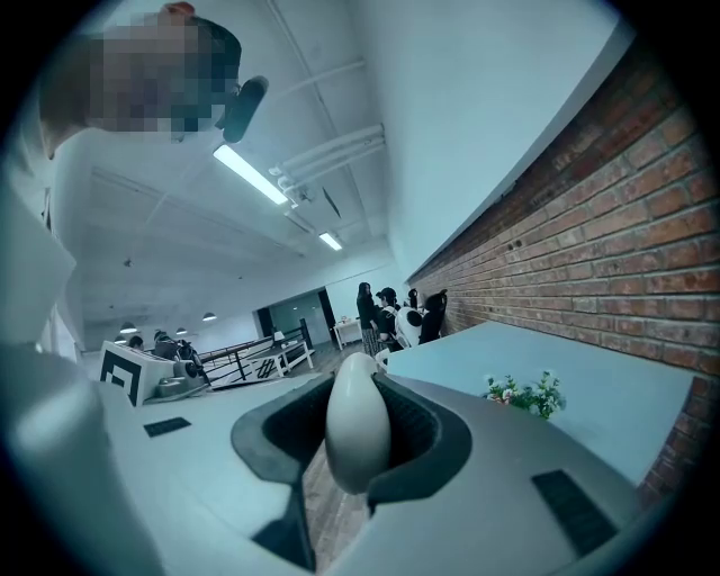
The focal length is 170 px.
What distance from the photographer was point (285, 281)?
5336 millimetres

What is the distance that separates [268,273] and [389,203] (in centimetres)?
454.1

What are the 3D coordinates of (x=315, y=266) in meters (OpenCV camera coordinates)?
(-1.350, -0.739, 5.334)

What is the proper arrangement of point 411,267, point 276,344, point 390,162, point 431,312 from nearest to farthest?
point 431,312
point 390,162
point 411,267
point 276,344

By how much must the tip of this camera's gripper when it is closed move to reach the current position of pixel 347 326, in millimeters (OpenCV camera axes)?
(-325, 1149, 5187)

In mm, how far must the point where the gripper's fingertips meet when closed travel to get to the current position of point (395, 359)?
1056

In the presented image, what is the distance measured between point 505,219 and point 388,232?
3.974m

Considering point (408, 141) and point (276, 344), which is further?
point (276, 344)

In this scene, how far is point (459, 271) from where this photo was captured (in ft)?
4.563

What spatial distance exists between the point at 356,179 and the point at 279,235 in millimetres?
2405

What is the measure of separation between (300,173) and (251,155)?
2.351 feet

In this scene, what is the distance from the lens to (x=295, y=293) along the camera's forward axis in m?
5.326

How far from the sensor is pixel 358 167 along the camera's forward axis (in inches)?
86.91

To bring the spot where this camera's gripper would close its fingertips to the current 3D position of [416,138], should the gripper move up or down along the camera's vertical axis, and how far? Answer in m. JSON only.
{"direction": "up", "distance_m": 1.058}

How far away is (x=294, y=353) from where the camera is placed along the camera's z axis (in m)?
4.816

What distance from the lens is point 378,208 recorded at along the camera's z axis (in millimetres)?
3576

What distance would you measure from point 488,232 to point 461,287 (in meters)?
0.727

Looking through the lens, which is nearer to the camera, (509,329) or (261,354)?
(509,329)

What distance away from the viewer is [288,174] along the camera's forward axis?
162.6 centimetres

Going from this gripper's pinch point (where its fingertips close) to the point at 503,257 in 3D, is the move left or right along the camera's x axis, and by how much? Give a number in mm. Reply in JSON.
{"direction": "right", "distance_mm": 803}

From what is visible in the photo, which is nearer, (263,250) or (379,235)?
(263,250)

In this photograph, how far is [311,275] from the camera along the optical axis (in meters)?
5.333

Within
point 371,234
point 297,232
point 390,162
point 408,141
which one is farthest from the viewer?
point 371,234

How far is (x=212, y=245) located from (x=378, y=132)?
397.2 cm

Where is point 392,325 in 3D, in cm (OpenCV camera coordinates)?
(35.8, 38.2, 171.7)

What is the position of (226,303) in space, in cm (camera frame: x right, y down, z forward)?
(-475.4, 51.6, 527.1)

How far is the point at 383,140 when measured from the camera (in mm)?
1498
